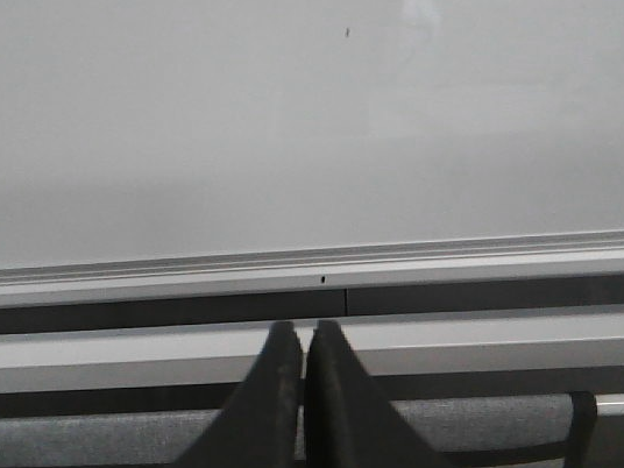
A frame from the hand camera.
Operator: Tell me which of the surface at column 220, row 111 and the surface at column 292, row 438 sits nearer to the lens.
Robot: The surface at column 292, row 438
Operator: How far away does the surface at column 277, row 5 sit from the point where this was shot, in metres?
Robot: 0.175 m
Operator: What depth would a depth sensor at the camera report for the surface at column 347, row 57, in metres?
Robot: 0.186 m
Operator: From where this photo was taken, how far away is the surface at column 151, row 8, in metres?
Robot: 0.177 m
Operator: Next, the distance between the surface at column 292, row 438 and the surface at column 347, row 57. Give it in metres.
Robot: 0.139 m
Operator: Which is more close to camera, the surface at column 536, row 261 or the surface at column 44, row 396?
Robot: The surface at column 536, row 261
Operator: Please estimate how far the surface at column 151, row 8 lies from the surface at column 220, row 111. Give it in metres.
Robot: 0.040 m
